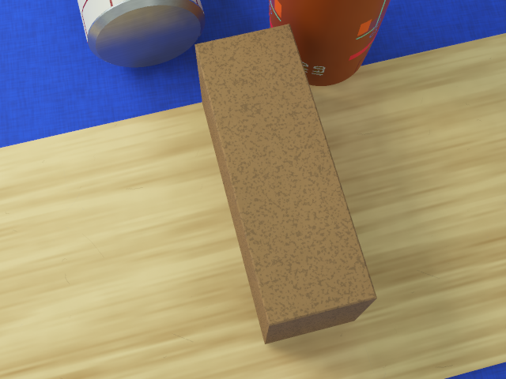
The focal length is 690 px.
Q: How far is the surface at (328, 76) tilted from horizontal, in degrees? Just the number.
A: 85
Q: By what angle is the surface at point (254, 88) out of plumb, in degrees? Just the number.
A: 90
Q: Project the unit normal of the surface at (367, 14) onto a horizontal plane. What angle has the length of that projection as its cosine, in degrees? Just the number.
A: 1
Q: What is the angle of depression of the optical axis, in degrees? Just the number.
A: 71
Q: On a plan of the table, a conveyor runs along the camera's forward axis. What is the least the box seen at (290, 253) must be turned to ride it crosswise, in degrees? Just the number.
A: 76
